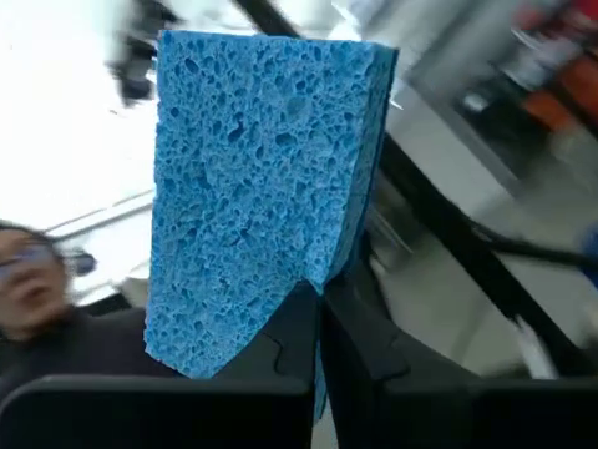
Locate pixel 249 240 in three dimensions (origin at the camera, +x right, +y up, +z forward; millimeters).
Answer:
(-14, -4, 109)

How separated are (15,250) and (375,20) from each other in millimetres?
4347

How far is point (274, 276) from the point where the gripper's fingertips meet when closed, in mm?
12

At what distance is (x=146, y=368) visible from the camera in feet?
1.97

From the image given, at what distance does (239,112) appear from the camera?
0.344ft

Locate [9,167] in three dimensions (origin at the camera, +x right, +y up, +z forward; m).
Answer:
(-2.124, 0.417, 2.800)

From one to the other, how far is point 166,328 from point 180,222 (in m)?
0.04

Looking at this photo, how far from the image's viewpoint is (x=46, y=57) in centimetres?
247.1

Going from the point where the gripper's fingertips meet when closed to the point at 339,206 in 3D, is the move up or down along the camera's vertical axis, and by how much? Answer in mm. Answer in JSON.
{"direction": "up", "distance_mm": 24}

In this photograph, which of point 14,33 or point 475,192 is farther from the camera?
point 475,192

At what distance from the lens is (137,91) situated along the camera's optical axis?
292.7 centimetres

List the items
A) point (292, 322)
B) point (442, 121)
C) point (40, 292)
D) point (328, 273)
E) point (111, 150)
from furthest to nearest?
point (442, 121), point (111, 150), point (40, 292), point (328, 273), point (292, 322)

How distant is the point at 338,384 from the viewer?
82 mm

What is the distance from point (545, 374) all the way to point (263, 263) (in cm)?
55.2

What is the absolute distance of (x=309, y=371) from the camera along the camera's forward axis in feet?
0.20

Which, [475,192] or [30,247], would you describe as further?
[475,192]

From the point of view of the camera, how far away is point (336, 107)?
3.74 inches

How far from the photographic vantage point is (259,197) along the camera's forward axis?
106 millimetres

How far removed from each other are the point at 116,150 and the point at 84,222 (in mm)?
703

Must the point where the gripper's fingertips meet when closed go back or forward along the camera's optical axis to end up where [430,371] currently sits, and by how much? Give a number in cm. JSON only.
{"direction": "back", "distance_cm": 4.8}

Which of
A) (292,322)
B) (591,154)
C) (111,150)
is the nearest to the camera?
(292,322)

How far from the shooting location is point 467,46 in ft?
14.29

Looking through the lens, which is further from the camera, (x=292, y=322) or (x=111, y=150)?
(x=111, y=150)

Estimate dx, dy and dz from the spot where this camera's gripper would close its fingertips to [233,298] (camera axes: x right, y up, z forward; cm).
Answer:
(-2.2, -0.2, 0.5)

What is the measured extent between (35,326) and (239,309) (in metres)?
0.67

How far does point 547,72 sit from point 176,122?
256.8cm

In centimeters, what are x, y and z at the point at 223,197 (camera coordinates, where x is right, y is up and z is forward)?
(-2.1, 0.7, 11.1)
